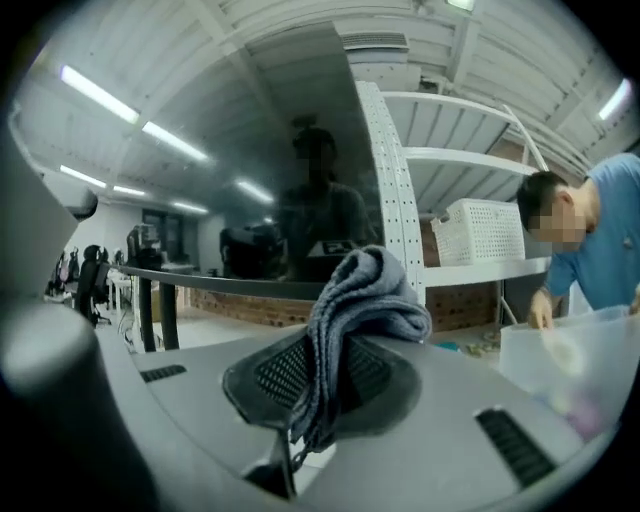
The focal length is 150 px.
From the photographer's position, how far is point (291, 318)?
107.6 centimetres

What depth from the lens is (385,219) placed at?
419 mm

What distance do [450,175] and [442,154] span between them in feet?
0.632

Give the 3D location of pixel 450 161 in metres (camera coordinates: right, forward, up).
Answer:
(0.458, 0.408, 0.331)

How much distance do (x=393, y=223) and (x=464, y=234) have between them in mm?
286

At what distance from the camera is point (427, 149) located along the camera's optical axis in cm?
42.0

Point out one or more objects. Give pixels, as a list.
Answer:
- grey cloth [365, 291]

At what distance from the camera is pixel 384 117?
476 mm

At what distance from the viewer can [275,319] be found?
43.22 inches

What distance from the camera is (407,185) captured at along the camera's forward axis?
0.426 metres

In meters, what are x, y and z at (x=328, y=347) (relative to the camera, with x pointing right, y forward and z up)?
(0.002, 0.082, -0.058)

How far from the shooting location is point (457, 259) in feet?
1.499

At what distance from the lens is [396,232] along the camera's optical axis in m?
0.412
